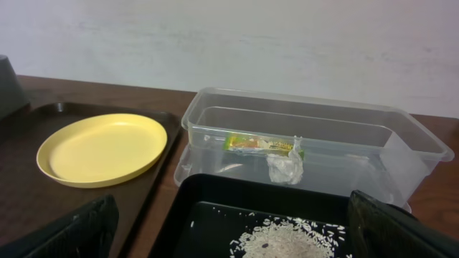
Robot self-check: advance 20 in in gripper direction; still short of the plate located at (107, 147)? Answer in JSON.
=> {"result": false}
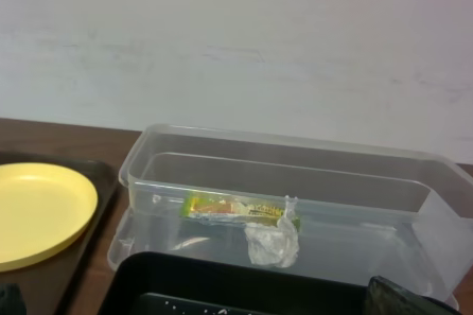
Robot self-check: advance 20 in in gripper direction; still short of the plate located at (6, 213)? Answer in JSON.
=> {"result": false}
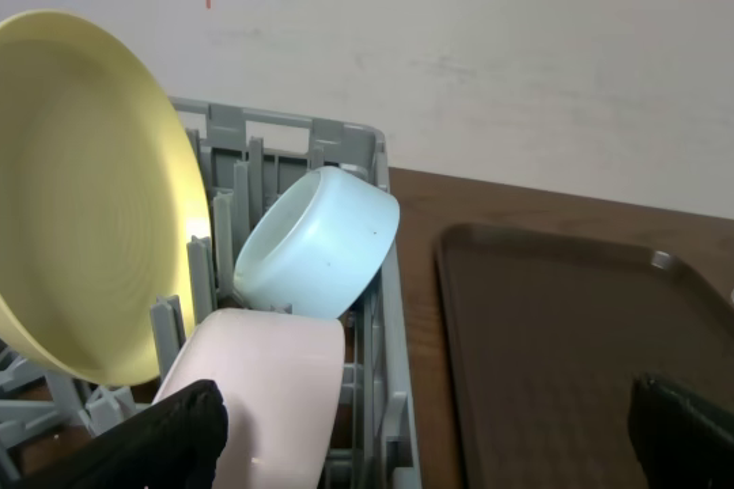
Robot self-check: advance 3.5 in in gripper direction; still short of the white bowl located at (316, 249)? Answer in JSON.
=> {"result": true}
